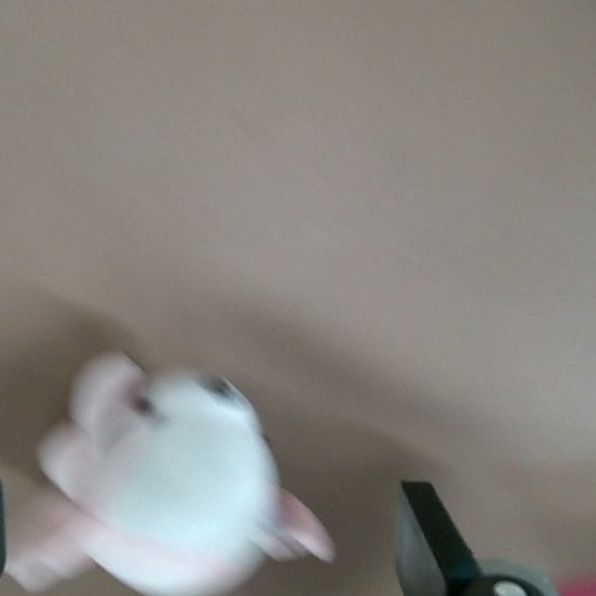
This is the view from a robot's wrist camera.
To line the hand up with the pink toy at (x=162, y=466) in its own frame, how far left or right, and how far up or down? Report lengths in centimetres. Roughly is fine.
left: 3 centimeters; down: 4 centimeters

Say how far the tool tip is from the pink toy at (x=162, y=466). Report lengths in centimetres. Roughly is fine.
15 centimeters

